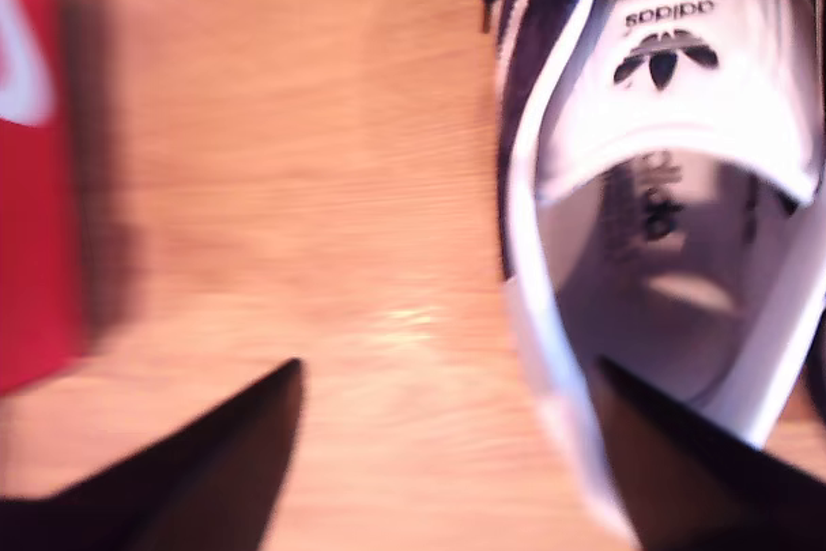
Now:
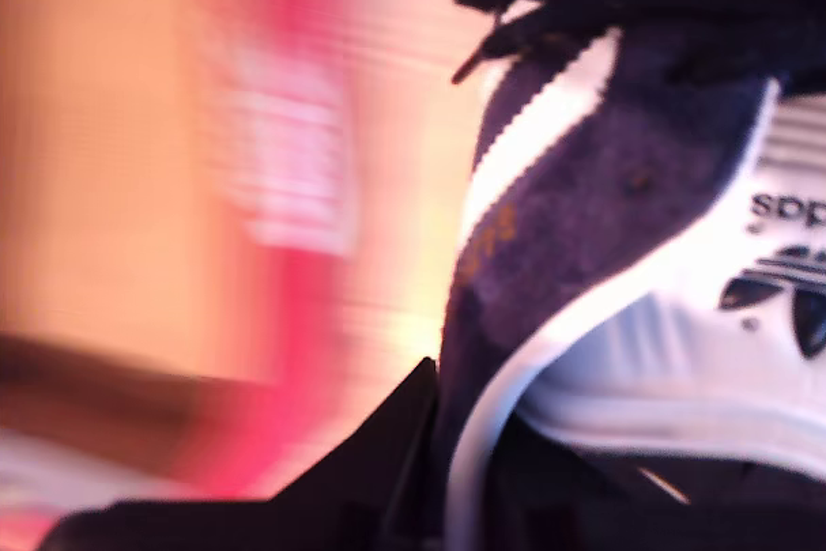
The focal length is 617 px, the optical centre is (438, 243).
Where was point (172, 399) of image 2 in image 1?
out of view
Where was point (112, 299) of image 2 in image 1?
out of view
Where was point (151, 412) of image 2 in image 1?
out of view
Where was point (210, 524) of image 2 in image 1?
on the gripper
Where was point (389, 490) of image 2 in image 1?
on the gripper
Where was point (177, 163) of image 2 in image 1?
out of view
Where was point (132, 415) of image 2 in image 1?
out of view
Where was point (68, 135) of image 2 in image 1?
out of view
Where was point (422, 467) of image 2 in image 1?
on the gripper
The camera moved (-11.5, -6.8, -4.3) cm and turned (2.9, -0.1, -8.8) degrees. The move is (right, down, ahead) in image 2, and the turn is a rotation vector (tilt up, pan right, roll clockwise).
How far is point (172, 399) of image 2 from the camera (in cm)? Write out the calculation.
Same point in image 1: out of view, so can't triangulate
Depth by eye ~ 35.0 cm
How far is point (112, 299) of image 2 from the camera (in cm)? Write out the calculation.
Same point in image 1: out of view, so can't triangulate
Depth by eye ~ 35.5 cm
